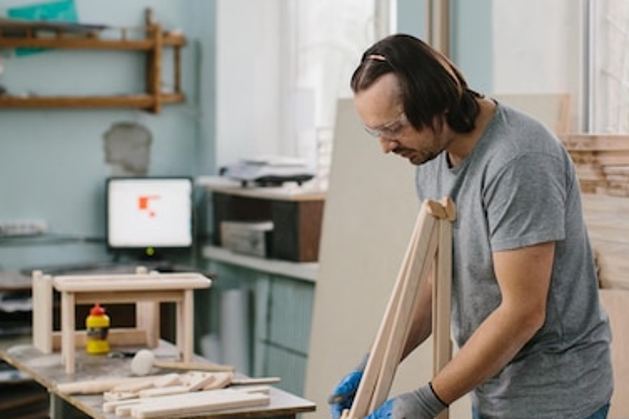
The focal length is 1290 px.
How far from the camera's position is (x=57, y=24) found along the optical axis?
5892 mm

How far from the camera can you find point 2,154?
609 cm

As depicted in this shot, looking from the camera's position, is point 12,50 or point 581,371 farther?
point 12,50

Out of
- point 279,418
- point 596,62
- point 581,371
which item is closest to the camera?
point 581,371

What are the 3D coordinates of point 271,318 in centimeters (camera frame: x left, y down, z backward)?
(19, 48, -573)

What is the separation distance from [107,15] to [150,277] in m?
2.92

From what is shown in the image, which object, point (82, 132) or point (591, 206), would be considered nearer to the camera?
point (591, 206)

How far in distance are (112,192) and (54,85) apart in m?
0.57

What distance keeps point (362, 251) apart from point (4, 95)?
210 centimetres

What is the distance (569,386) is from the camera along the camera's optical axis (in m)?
2.40

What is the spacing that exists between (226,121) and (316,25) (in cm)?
65

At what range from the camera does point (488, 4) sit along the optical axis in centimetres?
445

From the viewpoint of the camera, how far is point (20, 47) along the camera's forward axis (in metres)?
5.98

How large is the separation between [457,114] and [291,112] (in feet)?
12.7

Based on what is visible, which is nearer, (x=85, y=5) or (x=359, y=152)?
(x=359, y=152)

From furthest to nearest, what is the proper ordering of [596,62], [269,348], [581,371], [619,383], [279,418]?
1. [269,348]
2. [596,62]
3. [619,383]
4. [279,418]
5. [581,371]

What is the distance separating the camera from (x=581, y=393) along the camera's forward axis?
7.89 feet

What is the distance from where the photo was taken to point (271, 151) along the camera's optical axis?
639 cm

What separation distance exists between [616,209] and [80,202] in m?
3.26

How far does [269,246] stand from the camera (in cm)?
556

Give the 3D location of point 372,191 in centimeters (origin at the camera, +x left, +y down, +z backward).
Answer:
(-21, -7, -471)

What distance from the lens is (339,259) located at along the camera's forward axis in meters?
4.85

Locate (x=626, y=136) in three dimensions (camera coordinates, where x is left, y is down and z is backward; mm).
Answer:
(-926, -217, -3775)
